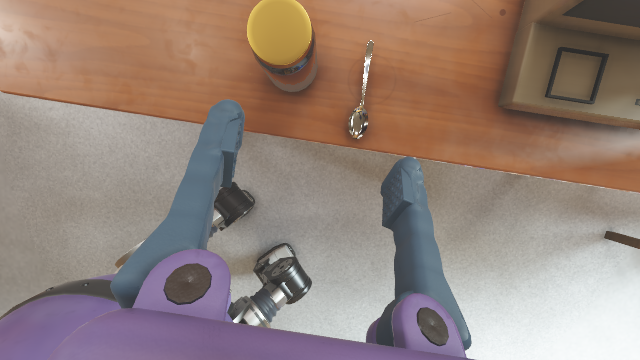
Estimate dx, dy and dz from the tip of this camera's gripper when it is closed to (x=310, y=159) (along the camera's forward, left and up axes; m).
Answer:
(0.960, 0.046, 0.082)

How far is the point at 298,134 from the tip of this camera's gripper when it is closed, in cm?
21.7

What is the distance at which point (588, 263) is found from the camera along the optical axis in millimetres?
1137

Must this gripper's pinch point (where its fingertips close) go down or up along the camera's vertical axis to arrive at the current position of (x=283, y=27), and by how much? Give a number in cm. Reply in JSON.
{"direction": "up", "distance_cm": 13.8}

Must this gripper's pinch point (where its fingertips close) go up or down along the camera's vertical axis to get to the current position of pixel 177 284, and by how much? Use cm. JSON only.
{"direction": "down", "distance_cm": 4.0}

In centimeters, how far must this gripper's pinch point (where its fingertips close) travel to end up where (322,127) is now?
21.5

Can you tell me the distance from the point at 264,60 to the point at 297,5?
2.47 inches

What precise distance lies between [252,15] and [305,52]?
64mm

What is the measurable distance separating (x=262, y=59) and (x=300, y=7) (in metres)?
0.063

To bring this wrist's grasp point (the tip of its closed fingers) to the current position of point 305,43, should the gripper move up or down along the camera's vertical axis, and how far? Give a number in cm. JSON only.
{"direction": "up", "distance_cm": 12.3}

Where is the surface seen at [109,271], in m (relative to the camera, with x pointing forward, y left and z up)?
(1.187, 1.103, -0.480)

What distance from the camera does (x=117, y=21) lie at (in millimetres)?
327

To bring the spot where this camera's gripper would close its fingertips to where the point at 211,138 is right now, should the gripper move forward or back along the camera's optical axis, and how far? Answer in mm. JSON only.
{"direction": "back", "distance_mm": 38}

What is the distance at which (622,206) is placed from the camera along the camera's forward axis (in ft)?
3.600

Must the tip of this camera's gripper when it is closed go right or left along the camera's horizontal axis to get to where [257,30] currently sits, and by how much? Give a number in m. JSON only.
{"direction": "left", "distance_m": 0.064}

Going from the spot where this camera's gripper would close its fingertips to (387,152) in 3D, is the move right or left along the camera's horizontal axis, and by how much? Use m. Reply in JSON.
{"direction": "right", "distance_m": 0.103}

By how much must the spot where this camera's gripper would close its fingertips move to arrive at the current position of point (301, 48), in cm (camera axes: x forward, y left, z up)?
(9.8, 1.9, 11.8)

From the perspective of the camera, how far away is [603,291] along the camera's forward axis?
115.4 centimetres

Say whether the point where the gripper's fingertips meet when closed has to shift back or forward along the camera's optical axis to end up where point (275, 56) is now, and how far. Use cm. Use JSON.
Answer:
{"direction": "forward", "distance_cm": 10.0}

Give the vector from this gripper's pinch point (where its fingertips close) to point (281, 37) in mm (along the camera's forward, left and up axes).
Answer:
(97, 39, 129)
